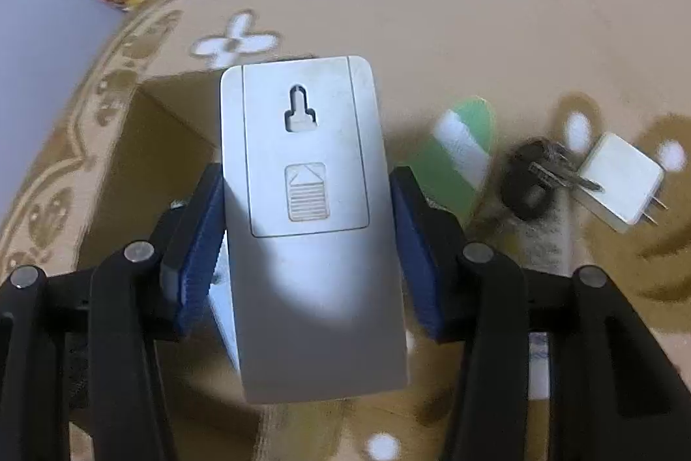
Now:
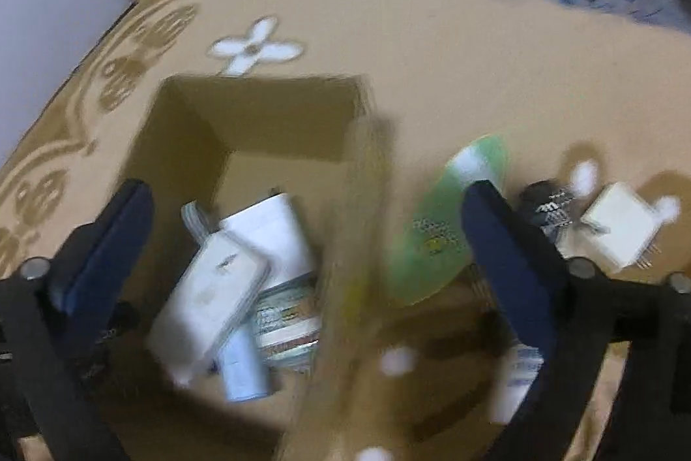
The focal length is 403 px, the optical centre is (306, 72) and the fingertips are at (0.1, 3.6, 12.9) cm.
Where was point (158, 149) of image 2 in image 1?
[147, 156]
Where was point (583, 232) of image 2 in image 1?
[578, 192]
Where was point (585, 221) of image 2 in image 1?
[576, 181]
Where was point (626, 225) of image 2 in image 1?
[625, 180]
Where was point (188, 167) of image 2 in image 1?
[175, 168]
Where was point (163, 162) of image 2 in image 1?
[154, 167]
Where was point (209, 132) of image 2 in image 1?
[194, 132]
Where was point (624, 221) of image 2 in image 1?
[622, 175]
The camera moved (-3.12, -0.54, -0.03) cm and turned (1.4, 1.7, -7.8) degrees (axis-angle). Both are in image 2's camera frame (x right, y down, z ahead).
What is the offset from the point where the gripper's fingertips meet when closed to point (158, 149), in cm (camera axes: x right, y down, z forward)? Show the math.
Same point in image 1: (147, 156)
Lens distortion: too large to triangulate
Estimated depth ≈ 26.2 cm
Right of the camera ≈ -10.3 cm
Down from the camera ≈ 5.3 cm
Offset = (right, down, depth) − fingertips = (-10.3, 5.3, 26.2) − (0.1, 3.6, 12.9) = (-10.4, 1.7, 13.3) cm
If I closed now, would that point be between the fingertips? no
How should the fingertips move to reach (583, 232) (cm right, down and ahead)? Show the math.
Same point in image 1: (578, 192)
Lens distortion: too large to triangulate
Estimated depth ≈ 20.6 cm
Right of the camera ≈ 18.4 cm
Down from the camera ≈ 10.7 cm
Offset = (right, down, depth) − fingertips = (18.4, 10.7, 20.6) − (0.1, 3.6, 12.9) = (18.3, 7.1, 7.7) cm
If I closed now, would that point be between the fingertips? no
